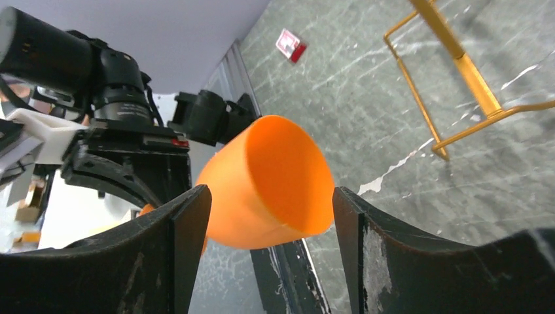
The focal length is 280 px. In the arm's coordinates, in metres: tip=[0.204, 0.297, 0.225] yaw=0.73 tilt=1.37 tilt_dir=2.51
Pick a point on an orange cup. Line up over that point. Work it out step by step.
Orange cup: pixel (247, 225)
Going straight down, the gripper lands at: (427, 232)
Gap right in the picture ≈ -0.035 m
Gap up in the picture ≈ -0.013 m, after correcting for the viewing angle (in raw pixels, the point is above the landing spot)
Picture right, in the arm's axes = (cos(yaw), sin(yaw)) = (cos(0.73), sin(0.73)) = (0.745, 0.667)
Picture up, in the arm's axes = (-sin(yaw), cos(yaw)) = (-0.667, 0.745)
Move = gap right · picture right + gap up · picture up = -0.035 · (0.745, 0.667) + (-0.013) · (-0.667, 0.745) = (-0.017, -0.033) m
Target = tip + move = (0.204, 0.297) + (-0.017, -0.033) = (0.187, 0.264) m
Length of the move = √((-0.017)² + (-0.033)²) = 0.037 m
Lined up to begin with (within 0.02 m)? 0.037 ≥ 0.02, so no
